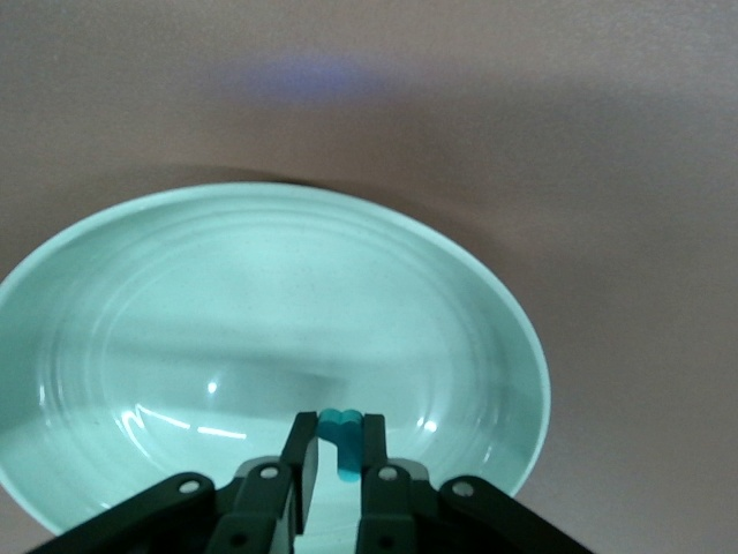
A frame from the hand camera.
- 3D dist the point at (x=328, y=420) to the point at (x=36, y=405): 11 centimeters
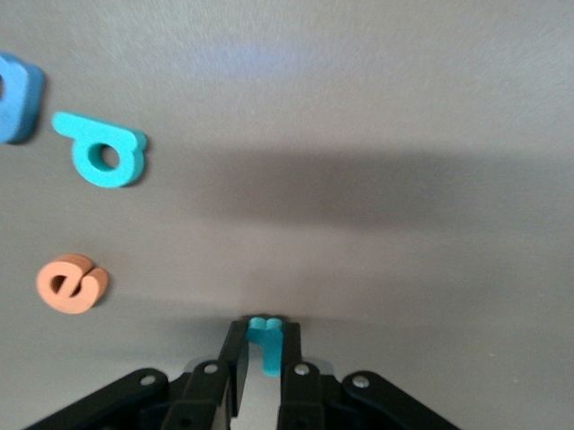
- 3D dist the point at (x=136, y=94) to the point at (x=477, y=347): 19 centimeters
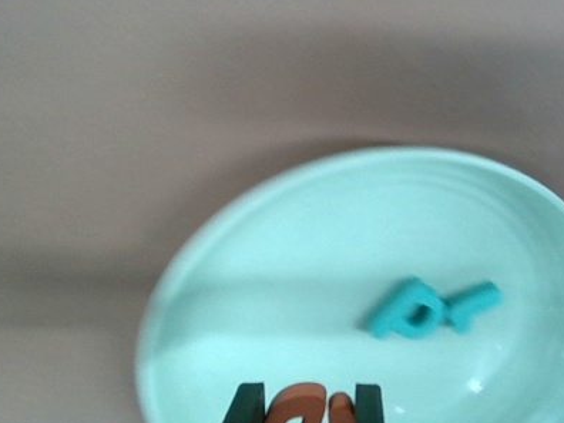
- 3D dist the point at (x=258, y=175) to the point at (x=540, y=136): 11 centimeters
